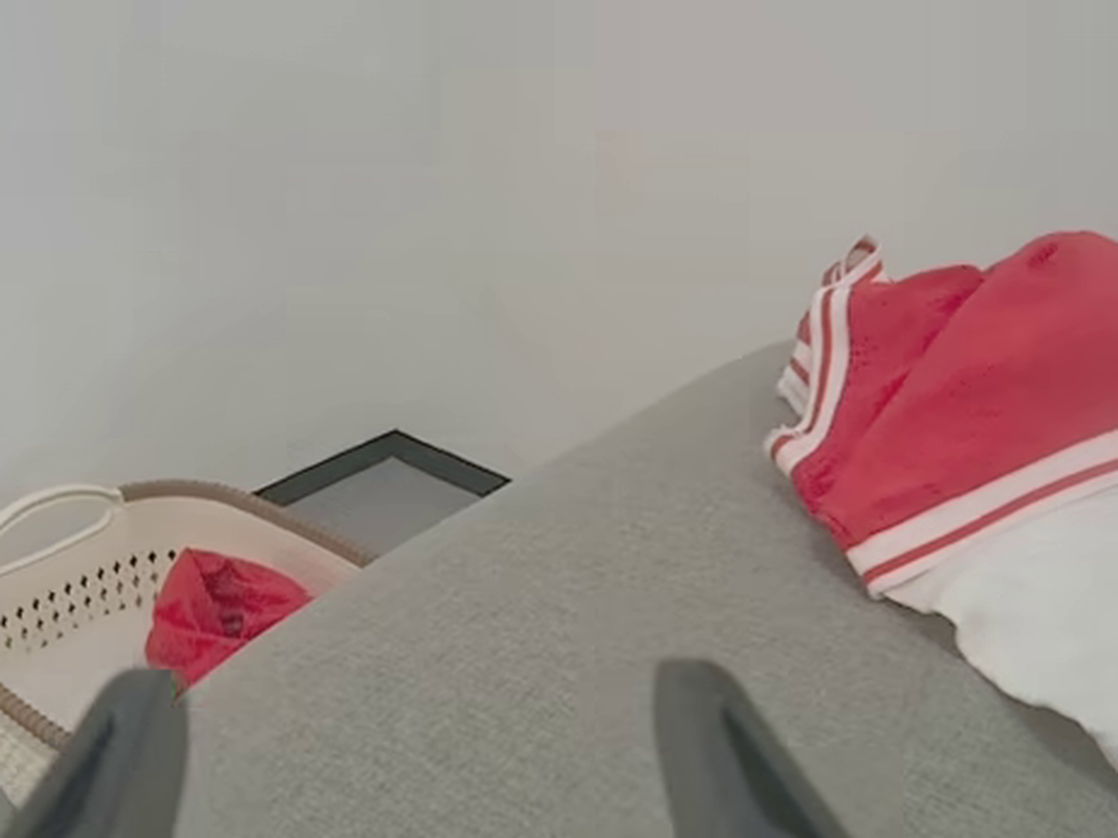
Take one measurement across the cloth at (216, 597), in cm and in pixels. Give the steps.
Real span: about 10.1 cm
Opposite edges: (145, 649), (262, 564)
Span in pixels = sqrt((262 - 145)^2 + (649 - 564)^2) = 145 px
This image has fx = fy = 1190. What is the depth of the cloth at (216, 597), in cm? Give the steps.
Depth = focal length * real span / span in pixels = 1190 * 10.1 / 145 = 82.9 cm
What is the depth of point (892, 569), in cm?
36.0
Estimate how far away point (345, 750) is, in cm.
33.6
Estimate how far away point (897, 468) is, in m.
0.37
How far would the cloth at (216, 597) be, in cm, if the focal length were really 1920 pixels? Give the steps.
Depth = focal length * real span / span in pixels = 1920 * 10.1 / 145 = 133.7 cm
